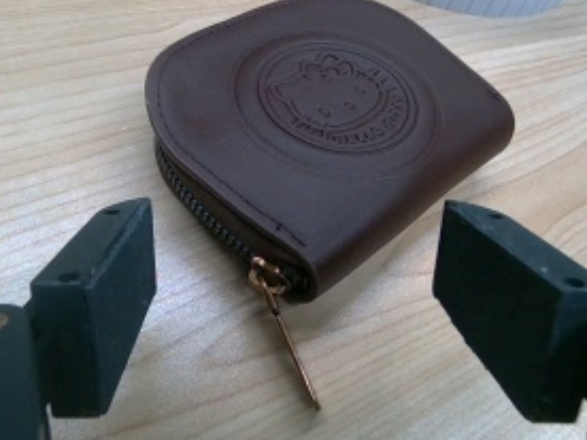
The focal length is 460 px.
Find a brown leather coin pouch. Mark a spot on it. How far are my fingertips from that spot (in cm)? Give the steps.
Where the fingertips would meet: pixel (290, 234), depth ≈ 11.4 cm
Brown leather coin pouch: pixel (324, 117), depth ≈ 13.2 cm
Forward = object depth - fingertip depth = 13.2 - 11.4 = 1.8 cm
Right of the fingertips ≈ 1.1 cm
Down from the fingertips ≈ -3.2 cm
Total distance = √(forward² + right² + down²) = √(1.8² + 1.1² + (-3.2)²) = 3.8 cm
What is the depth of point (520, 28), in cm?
23.6
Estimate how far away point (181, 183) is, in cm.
12.7
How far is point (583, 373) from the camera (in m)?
0.07
